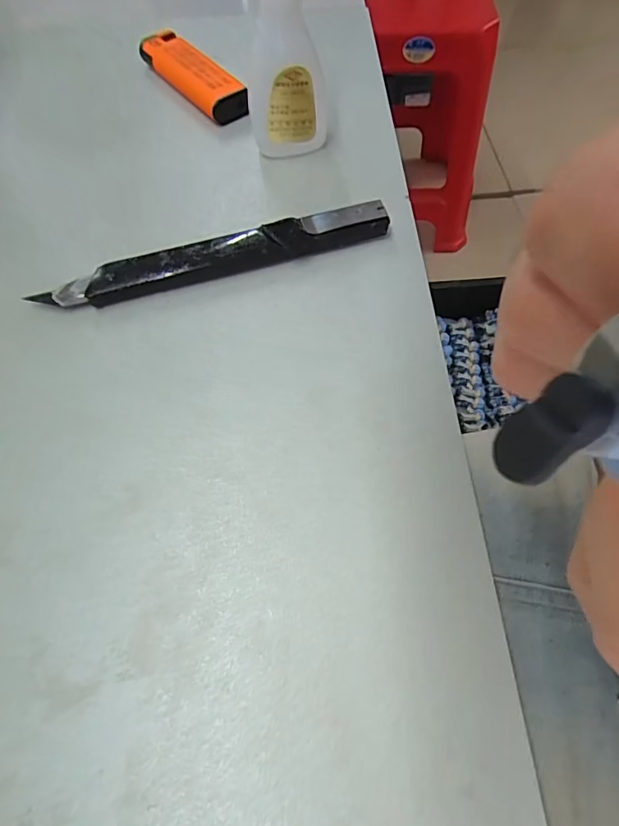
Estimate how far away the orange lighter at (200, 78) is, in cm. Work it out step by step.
Opposite edges: (146, 36), (244, 117)
Physical size across the line of sight ≈ 6.8 cm
Apparent size = √((244 − 146)² + (117 − 36)²) = 127 px
Focal length ≈ 460 px
Distance = focal length × physical size ÷ apparent size = 460 × 6.8 ÷ 127 = 24.6 cm
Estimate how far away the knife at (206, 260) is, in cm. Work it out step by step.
Opposite edges: (27, 301), (388, 214)
Physical size across the line of sight ≈ 14.9 cm
Apparent size = √((388 − 27)² + (301 − 214)²) = 371 px
Distance = focal length × physical size ÷ apparent size = 460 × 14.9 ÷ 371 = 18.5 cm
